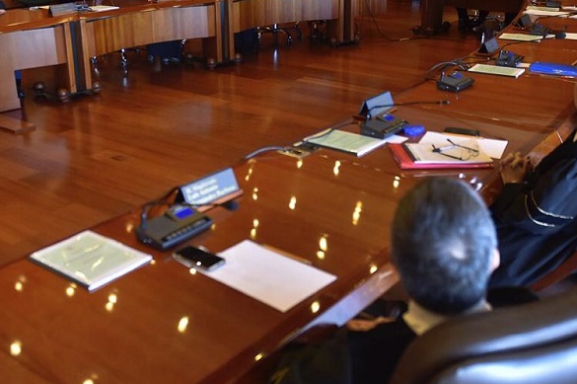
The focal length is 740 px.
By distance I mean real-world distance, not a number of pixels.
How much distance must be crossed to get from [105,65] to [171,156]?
9.00 feet

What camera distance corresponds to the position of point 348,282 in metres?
1.64

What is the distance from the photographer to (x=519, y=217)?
2158 millimetres

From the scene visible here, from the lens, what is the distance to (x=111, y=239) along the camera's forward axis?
182cm

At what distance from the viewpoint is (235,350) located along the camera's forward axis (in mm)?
1403

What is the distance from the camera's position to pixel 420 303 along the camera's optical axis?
4.02 feet

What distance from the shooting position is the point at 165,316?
1511 millimetres

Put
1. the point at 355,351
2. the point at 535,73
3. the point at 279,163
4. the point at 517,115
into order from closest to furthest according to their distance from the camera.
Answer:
the point at 355,351 < the point at 279,163 < the point at 517,115 < the point at 535,73

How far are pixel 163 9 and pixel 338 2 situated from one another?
2.03 m

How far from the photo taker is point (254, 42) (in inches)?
280

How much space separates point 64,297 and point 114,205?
80.2 inches

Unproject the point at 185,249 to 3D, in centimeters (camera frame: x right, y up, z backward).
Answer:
(-25, -14, -177)

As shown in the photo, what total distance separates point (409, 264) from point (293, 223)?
75 centimetres

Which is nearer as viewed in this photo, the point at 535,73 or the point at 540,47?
the point at 535,73

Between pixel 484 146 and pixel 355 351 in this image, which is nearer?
pixel 355 351

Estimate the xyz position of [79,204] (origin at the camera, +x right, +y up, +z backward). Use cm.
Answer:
(-103, -6, -360)

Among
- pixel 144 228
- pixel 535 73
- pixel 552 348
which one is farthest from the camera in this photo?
pixel 535 73

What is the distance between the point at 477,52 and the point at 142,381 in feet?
10.6

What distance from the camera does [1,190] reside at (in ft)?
12.4

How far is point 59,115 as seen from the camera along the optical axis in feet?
16.6

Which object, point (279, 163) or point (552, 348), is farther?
point (279, 163)

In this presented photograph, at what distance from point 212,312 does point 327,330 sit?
243 millimetres

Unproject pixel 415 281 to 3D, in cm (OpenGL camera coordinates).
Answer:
(20, -14, -120)
